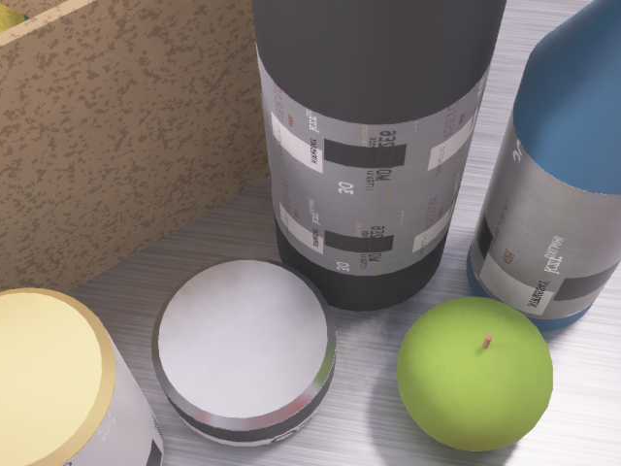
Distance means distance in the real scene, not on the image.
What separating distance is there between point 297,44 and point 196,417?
0.178 m

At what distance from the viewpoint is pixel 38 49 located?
0.303m

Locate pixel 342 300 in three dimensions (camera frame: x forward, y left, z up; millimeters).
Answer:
(417, -15, -33)

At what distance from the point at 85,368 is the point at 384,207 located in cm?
13.1

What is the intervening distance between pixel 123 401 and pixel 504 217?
173 mm

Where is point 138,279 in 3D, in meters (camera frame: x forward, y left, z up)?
(0.436, 0.090, -0.024)

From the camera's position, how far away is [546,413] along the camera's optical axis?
0.398m

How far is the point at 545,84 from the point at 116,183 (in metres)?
0.197

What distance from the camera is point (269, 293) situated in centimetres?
39.2

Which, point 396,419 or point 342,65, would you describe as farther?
point 396,419

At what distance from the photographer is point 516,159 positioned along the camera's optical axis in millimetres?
329

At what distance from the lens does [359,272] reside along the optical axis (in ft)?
1.270

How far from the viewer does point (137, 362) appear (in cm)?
41.3

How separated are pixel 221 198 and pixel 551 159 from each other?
199 mm

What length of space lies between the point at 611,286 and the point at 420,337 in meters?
0.126

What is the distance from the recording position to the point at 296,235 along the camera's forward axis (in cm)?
38.5

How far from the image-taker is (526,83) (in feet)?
1.007

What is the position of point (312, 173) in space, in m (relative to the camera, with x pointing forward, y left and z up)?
(0.328, -0.001, 0.023)

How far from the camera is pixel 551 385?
36.0 centimetres
